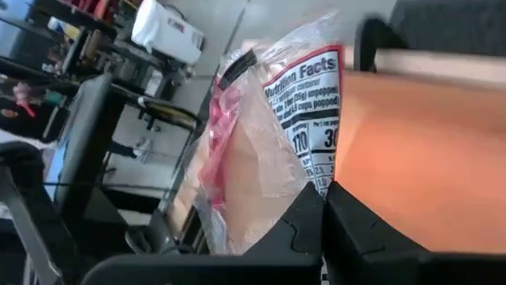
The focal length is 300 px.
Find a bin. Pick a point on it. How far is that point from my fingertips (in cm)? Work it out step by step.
Where the fingertips would meet: at (318, 194), depth ≈ 10.9 cm
Bin: at (164, 33), depth ≈ 235.9 cm
Forward = object depth - fingertip depth = 235.9 - 10.9 = 225.0 cm
Right of the fingertips ≈ -99.7 cm
Down from the fingertips ≈ -87.4 cm
Total distance = √(forward² + right² + down²) = √(225.0² + (-99.7)² + (-87.4)²) = 261.2 cm
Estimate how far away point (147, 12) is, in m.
2.244
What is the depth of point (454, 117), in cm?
23.5
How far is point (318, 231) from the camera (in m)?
0.069
